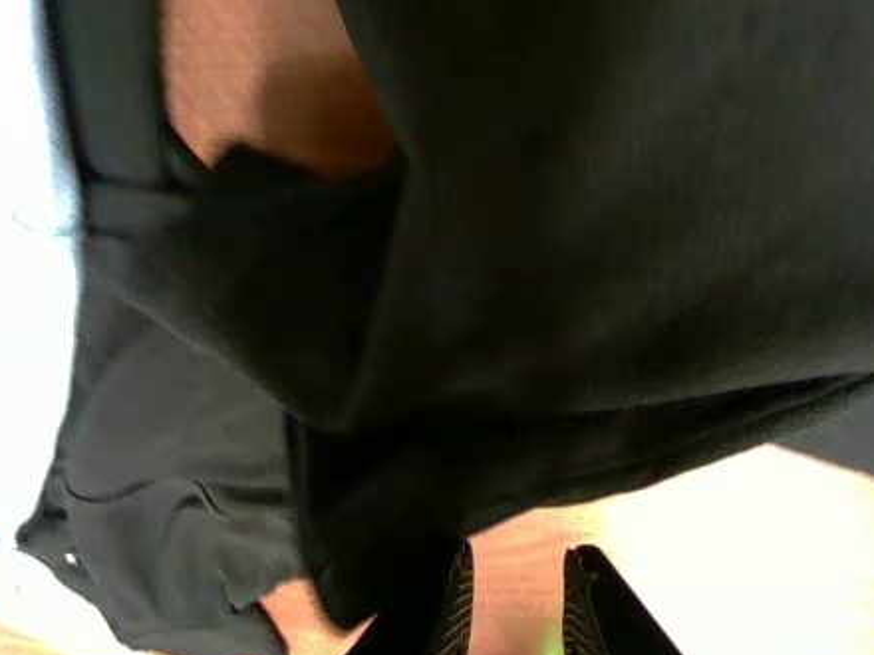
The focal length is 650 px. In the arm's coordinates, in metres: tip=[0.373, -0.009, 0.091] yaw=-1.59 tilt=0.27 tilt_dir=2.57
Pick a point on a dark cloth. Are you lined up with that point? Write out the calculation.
Dark cloth: at (761, 193)
Spot straight below the gripper: (570, 260)
Offset right in the image ≈ 0.042 m
Offset up in the image ≈ 0.020 m
Image right, in the arm's axes = (cos(yaw), sin(yaw)) = (cos(-1.59), sin(-1.59)) = (-0.019, -1.000)
Image up, in the arm's axes = (-sin(yaw), cos(yaw)) = (1.000, -0.019)
Move = offset right × image right + offset up × image up = 0.042 × (-0.019, -1.000) + 0.020 × (1.000, -0.019) = (0.019, -0.042) m
New position = tip + move = (0.373, -0.009) + (0.019, -0.042) = (0.392, -0.051) m
Length of the move = √(0.019² + (-0.042)²) = 0.046 m
Lined up (within 0.02 m)? 0.046 ≥ 0.02, so no
